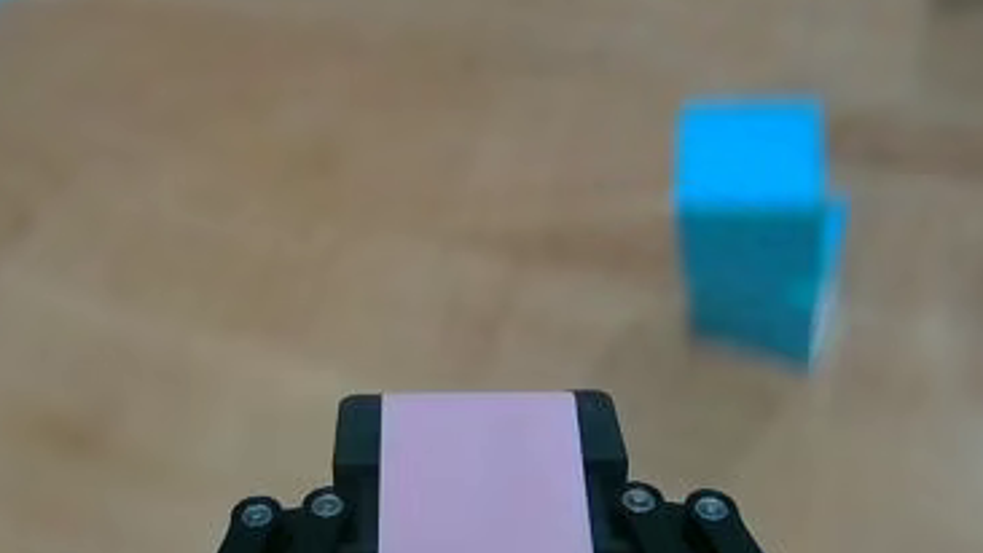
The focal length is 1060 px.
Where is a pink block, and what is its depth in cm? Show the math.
Position in the image: (484, 500)
Endpoints: (381, 511), (587, 499)
Size in pixels = sqrt((587 - 381)^2 + (511 - 499)^2) = 206 px
Real size: about 2.8 cm
Depth = focal length * real size / size in pixels = 1060 * 2.8 / 206 = 14.4 cm
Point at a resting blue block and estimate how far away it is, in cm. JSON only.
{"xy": [758, 213], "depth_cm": 21.9}
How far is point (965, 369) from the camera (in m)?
0.245
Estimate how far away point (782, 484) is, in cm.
23.7
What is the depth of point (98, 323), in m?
0.317
